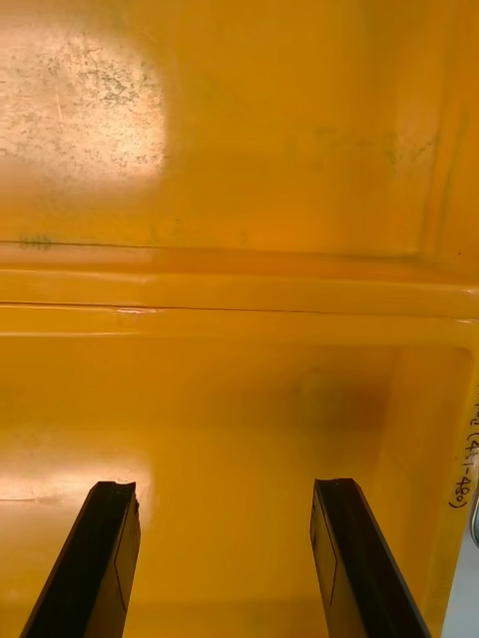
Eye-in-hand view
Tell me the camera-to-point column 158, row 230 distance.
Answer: Approximately 22.5 cm.
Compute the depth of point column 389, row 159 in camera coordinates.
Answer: 22.3 cm, roughly.
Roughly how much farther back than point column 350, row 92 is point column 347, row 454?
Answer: My estimate is 5.7 cm.
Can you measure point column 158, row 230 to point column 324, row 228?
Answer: About 9.7 cm.
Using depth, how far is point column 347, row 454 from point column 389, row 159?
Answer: About 19.2 cm apart.
